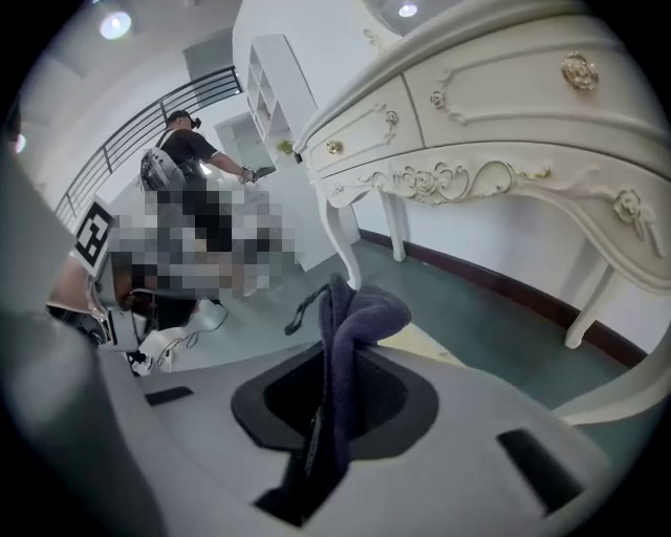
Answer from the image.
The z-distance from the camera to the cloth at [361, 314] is 9.9 centimeters.
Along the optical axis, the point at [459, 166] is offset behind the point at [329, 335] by 5.7 centimeters.
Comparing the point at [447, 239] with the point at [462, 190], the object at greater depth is the point at [447, 239].
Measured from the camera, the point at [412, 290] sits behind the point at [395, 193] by 48.1 centimeters.
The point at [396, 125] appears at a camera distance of 19.8 centimeters.
